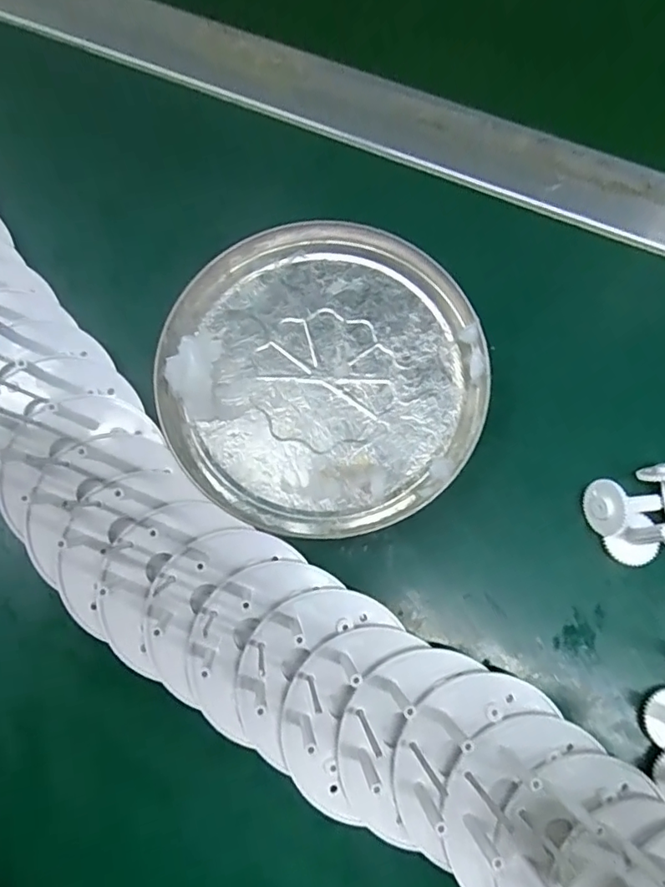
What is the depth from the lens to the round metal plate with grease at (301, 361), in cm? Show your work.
Opposite edges: (154, 379), (491, 379)
Real size across the line of sight ≈ 13.5 cm
Apparent size = 491 − 154 = 337 px
Focal length ≈ 540 px
Depth = focal length × real size ÷ apparent size = 540 × 13.5 ÷ 337 = 21.6 cm
